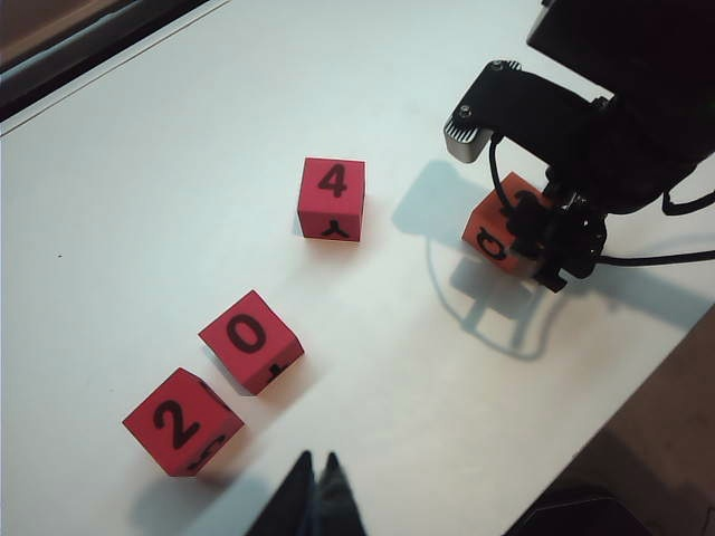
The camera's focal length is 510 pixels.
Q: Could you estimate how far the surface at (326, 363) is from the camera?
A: 404 mm.
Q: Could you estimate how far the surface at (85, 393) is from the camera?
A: 395 mm.
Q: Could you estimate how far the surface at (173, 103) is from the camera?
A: 499 mm.
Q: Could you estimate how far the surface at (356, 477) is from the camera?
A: 373 mm.
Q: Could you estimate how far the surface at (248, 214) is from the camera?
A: 454 mm.
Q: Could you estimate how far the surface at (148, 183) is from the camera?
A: 465 mm.
